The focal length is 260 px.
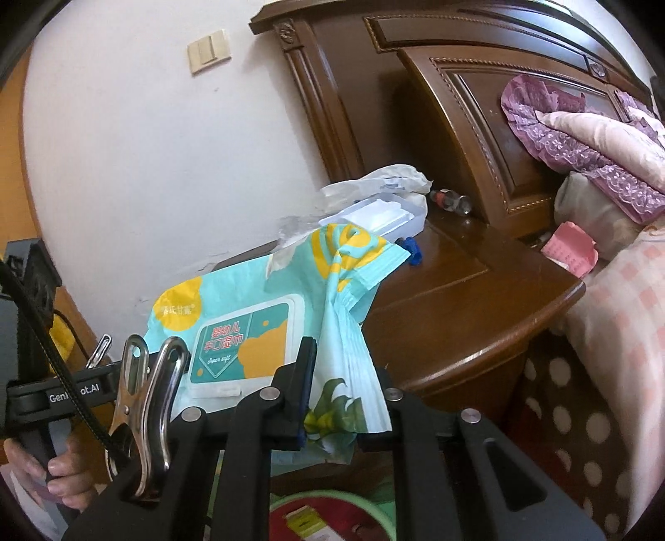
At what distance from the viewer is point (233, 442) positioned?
0.06 m

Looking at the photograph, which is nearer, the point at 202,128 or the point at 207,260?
the point at 202,128

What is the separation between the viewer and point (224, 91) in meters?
0.38

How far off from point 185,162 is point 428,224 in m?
0.48

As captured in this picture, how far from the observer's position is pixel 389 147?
1.400ft

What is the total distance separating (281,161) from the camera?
1.491 ft

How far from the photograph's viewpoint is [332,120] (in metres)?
0.39

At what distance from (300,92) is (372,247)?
384mm

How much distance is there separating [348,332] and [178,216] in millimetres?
535

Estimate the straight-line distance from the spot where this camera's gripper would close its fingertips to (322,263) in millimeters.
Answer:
46

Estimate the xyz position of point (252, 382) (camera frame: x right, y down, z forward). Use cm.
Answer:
(-3.9, 5.1, 11.6)

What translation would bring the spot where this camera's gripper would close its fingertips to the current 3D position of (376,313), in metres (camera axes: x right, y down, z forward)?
(0.034, -0.009, 0.071)

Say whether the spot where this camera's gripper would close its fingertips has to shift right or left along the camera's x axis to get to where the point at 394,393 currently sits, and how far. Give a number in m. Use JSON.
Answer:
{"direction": "right", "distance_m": 0.020}

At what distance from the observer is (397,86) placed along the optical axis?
1.212ft

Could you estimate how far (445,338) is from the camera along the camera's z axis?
15.3cm

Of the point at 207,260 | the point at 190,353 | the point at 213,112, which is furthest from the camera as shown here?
the point at 207,260

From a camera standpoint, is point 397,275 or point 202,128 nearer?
point 397,275

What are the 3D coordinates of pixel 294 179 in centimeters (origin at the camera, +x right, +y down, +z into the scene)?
(-7.2, -19.3, 47.1)

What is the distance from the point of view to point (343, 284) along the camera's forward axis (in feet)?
0.42

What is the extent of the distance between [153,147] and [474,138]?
608 mm

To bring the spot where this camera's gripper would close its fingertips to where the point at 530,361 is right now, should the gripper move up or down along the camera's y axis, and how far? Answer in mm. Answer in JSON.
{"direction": "down", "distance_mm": 53}

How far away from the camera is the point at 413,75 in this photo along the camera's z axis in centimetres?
29.3

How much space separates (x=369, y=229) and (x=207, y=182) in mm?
379

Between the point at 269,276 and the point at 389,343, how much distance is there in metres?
0.09

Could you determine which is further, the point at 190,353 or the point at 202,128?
the point at 202,128

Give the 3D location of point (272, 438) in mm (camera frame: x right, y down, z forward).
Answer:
(-17, 46, 63)

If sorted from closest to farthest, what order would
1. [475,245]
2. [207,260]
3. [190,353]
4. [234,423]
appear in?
1. [234,423]
2. [190,353]
3. [475,245]
4. [207,260]
